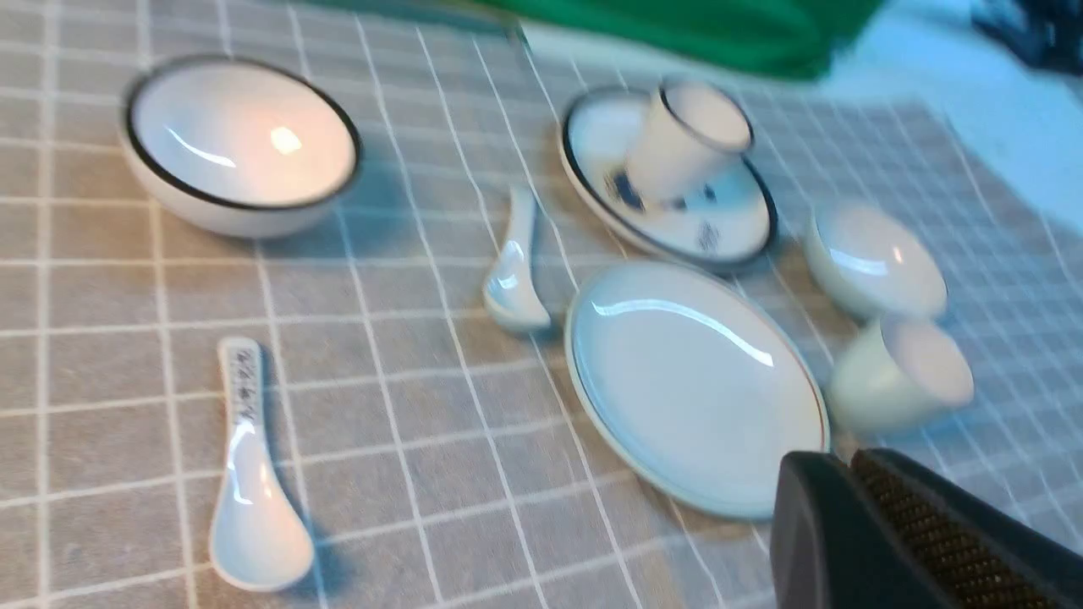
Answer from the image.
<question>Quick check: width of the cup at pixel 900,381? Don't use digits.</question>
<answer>Ninety millimetres.</answer>
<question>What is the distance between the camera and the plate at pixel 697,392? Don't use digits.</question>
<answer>Four hundred seventy-one millimetres.</answer>
